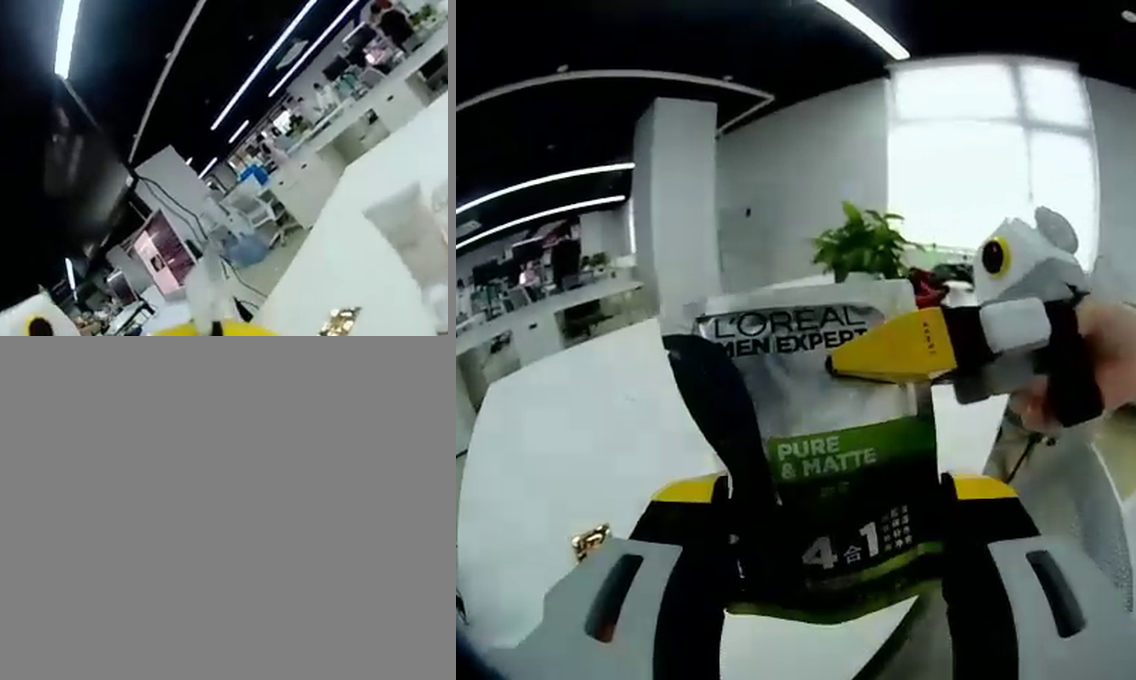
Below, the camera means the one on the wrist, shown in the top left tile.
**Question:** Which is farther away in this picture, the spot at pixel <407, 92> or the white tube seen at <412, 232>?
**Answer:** the spot at pixel <407, 92>

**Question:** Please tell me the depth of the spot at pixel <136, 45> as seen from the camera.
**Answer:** 258.7 centimetres

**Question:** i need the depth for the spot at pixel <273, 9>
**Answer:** 371.6 centimetres

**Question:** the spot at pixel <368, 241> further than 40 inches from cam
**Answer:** nope

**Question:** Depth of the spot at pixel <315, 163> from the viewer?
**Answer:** 269.3 centimetres

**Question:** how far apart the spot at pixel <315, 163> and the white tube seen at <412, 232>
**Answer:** 261.8 centimetres

